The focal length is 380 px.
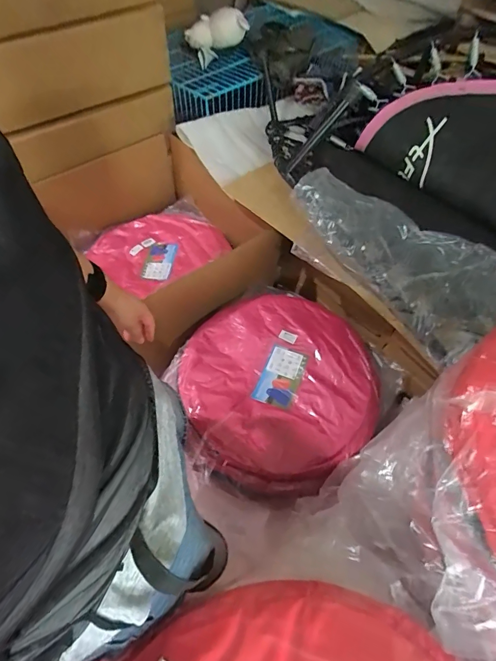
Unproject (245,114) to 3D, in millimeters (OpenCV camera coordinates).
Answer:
(-7, -732, 1292)

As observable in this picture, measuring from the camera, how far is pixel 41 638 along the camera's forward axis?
24.2 cm

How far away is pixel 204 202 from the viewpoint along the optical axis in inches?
56.49

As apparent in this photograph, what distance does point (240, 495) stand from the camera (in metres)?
0.909

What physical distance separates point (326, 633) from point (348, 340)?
31.51 inches

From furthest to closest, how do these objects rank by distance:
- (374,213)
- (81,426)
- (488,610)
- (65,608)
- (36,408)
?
1. (374,213)
2. (488,610)
3. (65,608)
4. (81,426)
5. (36,408)

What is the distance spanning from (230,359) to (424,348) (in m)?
0.510

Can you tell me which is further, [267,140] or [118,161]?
[118,161]

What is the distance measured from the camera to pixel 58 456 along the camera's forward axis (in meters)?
0.192

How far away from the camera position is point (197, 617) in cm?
41.9

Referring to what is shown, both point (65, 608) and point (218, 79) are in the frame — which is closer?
point (65, 608)

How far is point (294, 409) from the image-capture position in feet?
3.336

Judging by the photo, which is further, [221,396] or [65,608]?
[221,396]

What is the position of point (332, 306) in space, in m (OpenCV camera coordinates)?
(0.284, -0.082, 1.281)

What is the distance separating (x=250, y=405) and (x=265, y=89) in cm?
111.6

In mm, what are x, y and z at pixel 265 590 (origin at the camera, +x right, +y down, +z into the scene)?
(20, 297, 436)

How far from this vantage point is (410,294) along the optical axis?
2.990ft

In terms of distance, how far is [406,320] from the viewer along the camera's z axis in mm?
911

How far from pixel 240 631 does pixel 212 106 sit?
1.405m

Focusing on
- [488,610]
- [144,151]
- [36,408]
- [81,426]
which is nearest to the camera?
[36,408]

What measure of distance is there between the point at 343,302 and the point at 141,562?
3.388 feet

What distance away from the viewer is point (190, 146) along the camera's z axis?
4.116ft

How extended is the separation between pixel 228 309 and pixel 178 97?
0.796m
